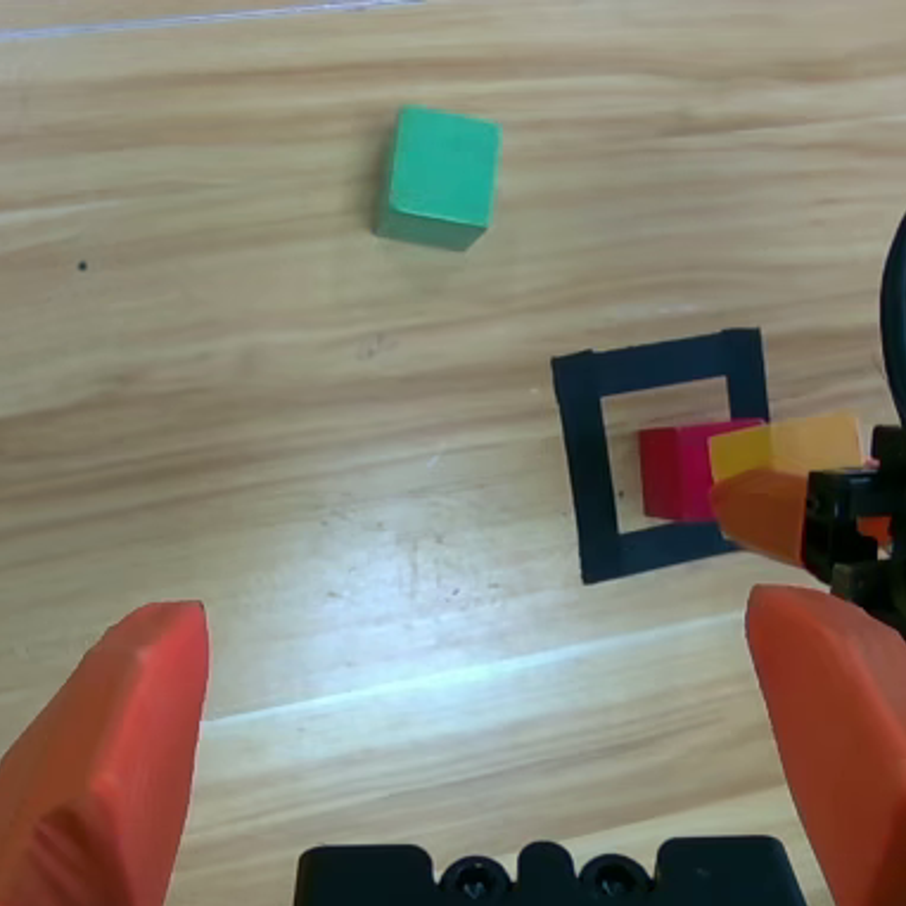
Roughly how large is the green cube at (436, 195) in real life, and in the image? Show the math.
Real span ~ 5.0 cm
Edges: (427, 244), (452, 114)
Span in pixels = sqrt((452 - 427)**2 + (244 - 114)**2) = 132 px
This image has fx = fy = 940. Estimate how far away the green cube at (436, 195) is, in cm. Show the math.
Depth = focal length * real span / span in pixels = 940 * 5.0 / 132 = 35.6 cm
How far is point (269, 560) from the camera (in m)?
0.400
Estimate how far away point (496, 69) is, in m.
0.395
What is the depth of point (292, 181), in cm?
38.5
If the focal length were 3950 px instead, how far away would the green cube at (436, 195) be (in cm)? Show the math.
Depth = focal length * real span / span in pixels = 3950 * 5.0 / 132 = 149.6 cm
